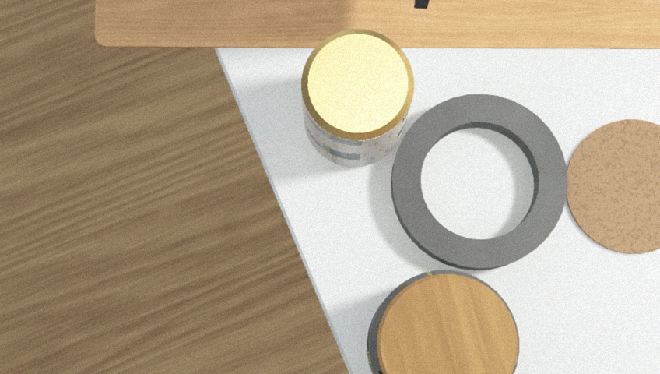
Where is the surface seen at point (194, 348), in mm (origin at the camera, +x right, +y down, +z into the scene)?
(-166, 198, 1794)

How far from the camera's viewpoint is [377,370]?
2.853 ft

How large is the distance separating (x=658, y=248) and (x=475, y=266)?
0.123 metres

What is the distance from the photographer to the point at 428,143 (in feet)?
3.088

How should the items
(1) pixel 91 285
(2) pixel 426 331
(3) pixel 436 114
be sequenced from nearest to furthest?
(2) pixel 426 331 → (3) pixel 436 114 → (1) pixel 91 285

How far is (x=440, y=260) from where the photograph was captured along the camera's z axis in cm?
94.8

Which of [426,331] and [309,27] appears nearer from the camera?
[426,331]

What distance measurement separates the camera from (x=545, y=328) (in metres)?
0.951

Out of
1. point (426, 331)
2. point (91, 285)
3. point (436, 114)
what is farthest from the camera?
point (91, 285)

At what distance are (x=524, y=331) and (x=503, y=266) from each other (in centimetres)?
4.5

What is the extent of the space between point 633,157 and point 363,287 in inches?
7.75

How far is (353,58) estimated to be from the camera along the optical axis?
84.8 cm

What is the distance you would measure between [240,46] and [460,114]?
153 millimetres

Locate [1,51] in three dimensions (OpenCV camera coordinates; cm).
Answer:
(-41.2, -17.0, 183.9)

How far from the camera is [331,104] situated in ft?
2.771

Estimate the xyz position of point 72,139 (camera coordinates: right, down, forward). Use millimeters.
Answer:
(-321, -59, 1825)

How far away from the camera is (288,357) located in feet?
5.883

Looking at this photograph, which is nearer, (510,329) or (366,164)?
(510,329)

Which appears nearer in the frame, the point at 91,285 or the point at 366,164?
the point at 366,164

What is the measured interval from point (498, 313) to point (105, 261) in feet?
3.357

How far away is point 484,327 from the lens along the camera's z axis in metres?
0.854

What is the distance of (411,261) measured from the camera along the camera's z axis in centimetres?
95.6

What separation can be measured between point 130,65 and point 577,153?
3.207 ft
